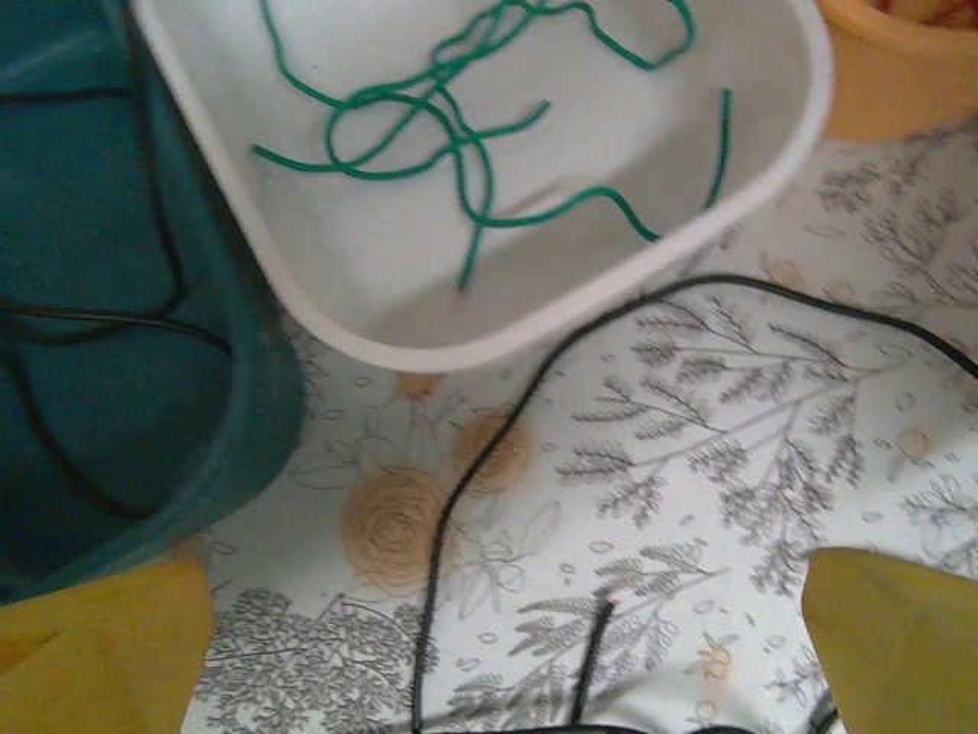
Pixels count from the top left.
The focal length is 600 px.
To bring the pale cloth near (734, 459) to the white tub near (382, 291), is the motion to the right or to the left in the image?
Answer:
left
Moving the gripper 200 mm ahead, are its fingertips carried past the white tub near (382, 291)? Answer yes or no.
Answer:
yes
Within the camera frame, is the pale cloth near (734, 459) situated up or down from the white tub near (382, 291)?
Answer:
down
